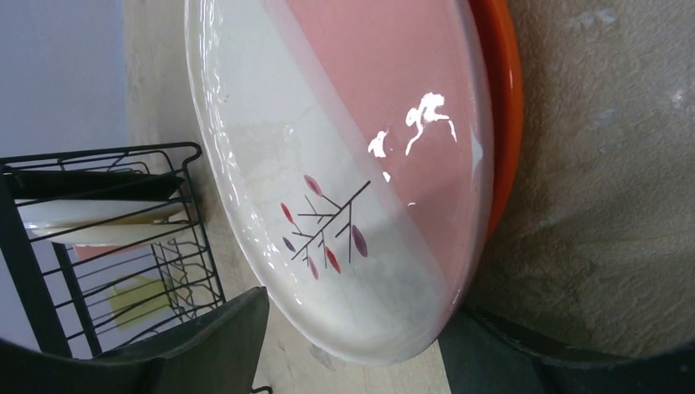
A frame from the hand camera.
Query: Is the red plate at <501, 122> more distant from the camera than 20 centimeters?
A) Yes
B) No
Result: B
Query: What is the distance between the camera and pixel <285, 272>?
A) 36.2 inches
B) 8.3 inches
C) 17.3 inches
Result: B
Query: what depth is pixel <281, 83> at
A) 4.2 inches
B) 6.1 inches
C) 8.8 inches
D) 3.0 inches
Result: B
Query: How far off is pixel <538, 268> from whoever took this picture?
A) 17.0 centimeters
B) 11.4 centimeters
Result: B
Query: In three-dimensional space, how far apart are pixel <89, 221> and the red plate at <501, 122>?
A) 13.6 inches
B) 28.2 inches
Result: A
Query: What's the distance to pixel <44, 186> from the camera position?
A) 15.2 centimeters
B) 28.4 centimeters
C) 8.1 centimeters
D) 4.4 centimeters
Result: B
